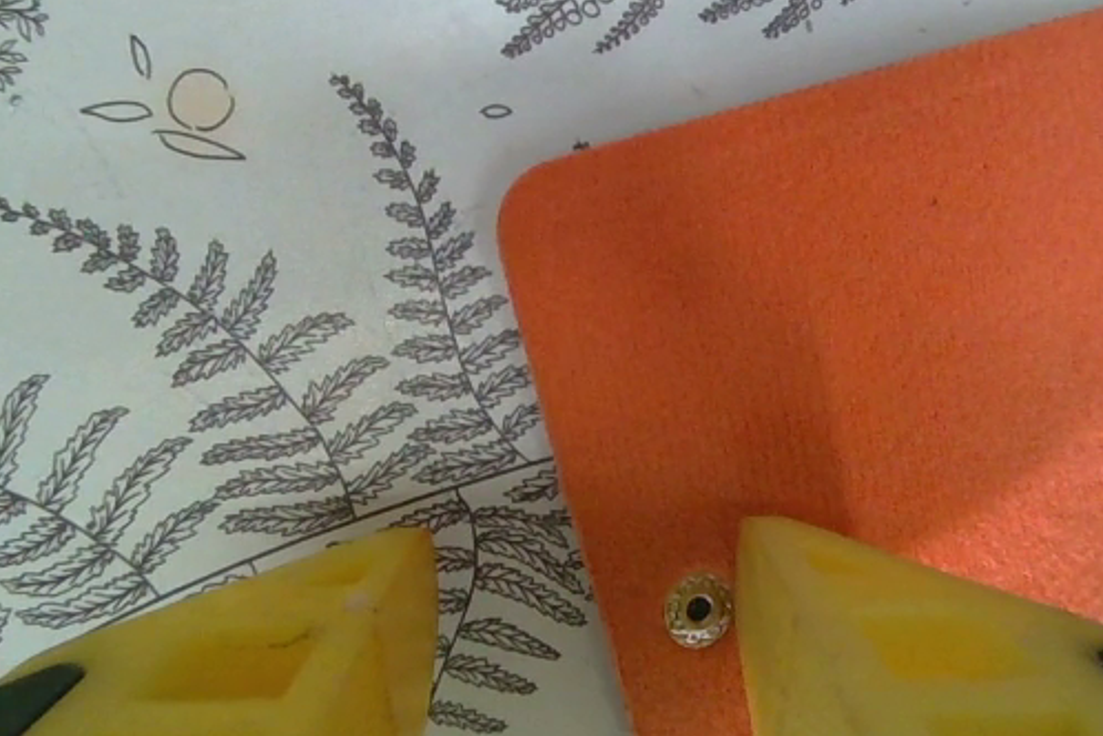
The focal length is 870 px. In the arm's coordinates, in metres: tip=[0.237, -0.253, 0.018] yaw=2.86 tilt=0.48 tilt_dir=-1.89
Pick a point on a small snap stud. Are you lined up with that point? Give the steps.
Small snap stud: at (696, 610)
Going straight down, the gripper lands at: (586, 563)
Error right in the picture ≈ 0.012 m
Error up in the picture ≈ -0.005 m
Picture right, in the arm's axes = (cos(yaw), sin(yaw)) = (cos(2.86), sin(2.86)) = (-0.961, 0.278)
Picture up, in the arm's axes = (-sin(yaw), cos(yaw)) = (-0.278, -0.961)
Move = error right * picture right + error up * picture up = 0.012 * (-0.961, 0.278) + (-0.005) * (-0.278, -0.961) = (-0.010, 0.008) m
Target = tip + move = (0.237, -0.253) + (-0.010, 0.008) = (0.227, -0.245) m
Distance to move = sqrt((-0.010)^2 + 0.008^2) = 0.013 m
Lined up (within 0.02 m)? 0.013 < 0.02, so yes
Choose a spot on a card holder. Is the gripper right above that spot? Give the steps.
Card holder: at (895, 340)
Going straight down, the gripper lands at: (586, 563)
Error right in the picture ≈ 0.033 m
Error up in the picture ≈ 0.024 m
Picture right, in the arm's axes = (cos(yaw), sin(yaw)) = (cos(2.86), sin(2.86)) = (-0.961, 0.278)
Picture up, in the arm's axes = (-sin(yaw), cos(yaw)) = (-0.278, -0.961)
Move = error right * picture right + error up * picture up = 0.033 * (-0.961, 0.278) + 0.024 * (-0.278, -0.961) = (-0.038, -0.014) m
Target = tip + move = (0.237, -0.253) + (-0.038, -0.014) = (0.199, -0.267) m
Distance to move = sqrt((-0.038)^2 + (-0.014)^2) = 0.040 m
Lined up (within 0.02 m)? 0.040 >= 0.02, so no
